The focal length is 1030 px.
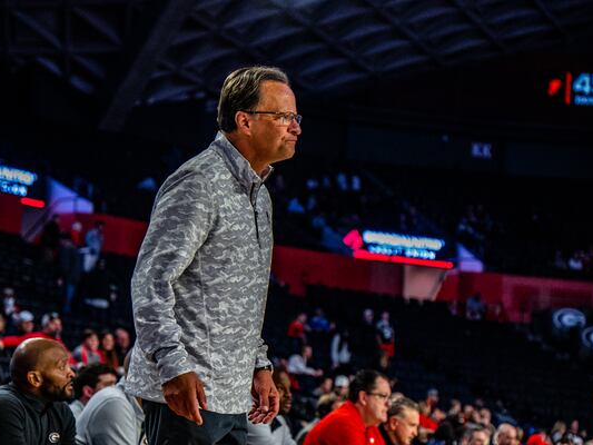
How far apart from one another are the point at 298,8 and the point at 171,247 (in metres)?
23.8

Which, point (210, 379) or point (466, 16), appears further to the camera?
point (466, 16)

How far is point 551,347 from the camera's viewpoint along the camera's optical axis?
24.9 metres

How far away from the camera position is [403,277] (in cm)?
2907

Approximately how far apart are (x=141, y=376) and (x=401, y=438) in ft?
15.2

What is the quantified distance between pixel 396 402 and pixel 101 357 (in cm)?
378

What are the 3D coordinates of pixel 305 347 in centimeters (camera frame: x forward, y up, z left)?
(1728, -210, -15)

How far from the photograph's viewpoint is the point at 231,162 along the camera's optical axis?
9.34ft

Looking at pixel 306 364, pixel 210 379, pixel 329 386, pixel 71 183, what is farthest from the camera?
pixel 71 183

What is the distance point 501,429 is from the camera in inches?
339

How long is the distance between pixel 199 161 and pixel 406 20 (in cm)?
2580

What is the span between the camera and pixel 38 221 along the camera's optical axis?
70.2 ft

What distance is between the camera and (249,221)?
2826mm

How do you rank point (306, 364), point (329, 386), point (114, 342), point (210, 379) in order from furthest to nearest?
point (306, 364), point (329, 386), point (114, 342), point (210, 379)

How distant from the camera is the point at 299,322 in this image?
19406 millimetres

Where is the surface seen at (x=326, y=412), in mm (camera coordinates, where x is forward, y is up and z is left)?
(8781, -1614, -256)

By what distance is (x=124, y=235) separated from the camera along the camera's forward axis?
23.7 meters

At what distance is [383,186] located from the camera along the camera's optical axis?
29.4 meters

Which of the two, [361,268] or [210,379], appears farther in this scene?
[361,268]

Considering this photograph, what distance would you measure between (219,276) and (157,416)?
40cm

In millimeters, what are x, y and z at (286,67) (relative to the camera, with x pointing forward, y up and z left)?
(28954, 4353, 281)

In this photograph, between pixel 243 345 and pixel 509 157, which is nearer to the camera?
pixel 243 345

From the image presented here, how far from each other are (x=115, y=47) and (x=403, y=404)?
17310mm
